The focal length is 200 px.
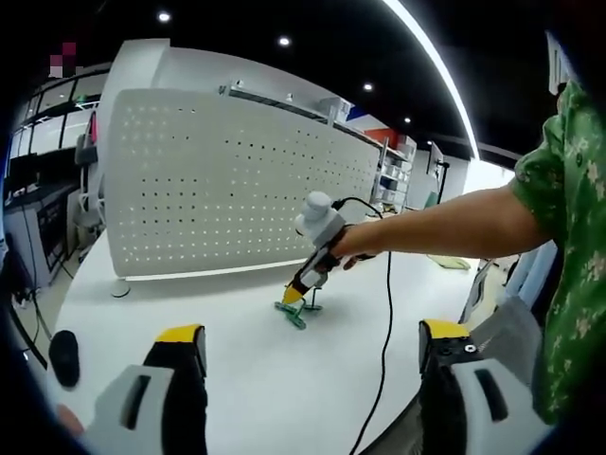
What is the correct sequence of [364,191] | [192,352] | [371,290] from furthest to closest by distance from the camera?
1. [364,191]
2. [371,290]
3. [192,352]

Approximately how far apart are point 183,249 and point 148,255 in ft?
0.26

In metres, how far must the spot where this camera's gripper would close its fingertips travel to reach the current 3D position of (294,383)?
0.17

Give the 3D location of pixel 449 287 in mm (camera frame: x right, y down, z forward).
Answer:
(481, 189, 547)

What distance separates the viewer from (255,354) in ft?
0.80

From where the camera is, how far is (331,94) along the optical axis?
304.1 cm

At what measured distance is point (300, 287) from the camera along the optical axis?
330 mm

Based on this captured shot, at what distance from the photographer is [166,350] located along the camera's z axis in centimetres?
6.4

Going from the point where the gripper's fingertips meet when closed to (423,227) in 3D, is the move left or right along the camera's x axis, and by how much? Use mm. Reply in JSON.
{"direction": "right", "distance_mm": 156}

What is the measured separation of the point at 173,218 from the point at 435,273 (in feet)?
2.74

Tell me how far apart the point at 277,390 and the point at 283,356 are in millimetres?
59

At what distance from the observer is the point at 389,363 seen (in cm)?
25.7

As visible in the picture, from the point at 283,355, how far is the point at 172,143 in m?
0.39

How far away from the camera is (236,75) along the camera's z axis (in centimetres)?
200.8

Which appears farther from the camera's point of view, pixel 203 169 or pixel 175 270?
pixel 175 270

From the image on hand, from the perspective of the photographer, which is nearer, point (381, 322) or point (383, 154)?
point (381, 322)

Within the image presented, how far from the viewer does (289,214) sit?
476 millimetres

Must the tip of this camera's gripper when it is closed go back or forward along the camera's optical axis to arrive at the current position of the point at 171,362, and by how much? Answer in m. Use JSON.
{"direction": "back", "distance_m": 0.067}

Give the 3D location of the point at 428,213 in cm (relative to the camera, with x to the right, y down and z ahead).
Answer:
(16.3, -2.6, 23.8)

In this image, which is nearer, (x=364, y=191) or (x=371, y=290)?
(x=371, y=290)

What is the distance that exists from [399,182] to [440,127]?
6.010 ft

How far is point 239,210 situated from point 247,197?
3.3 cm

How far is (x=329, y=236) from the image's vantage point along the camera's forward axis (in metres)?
0.32

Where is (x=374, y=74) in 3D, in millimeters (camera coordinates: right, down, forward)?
(1077, -2616, 2413)

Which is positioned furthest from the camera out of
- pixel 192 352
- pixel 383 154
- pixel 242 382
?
pixel 383 154

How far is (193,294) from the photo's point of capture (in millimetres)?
325

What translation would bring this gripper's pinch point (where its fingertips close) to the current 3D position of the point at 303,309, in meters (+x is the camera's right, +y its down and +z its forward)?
(-0.009, 0.098, 0.244)
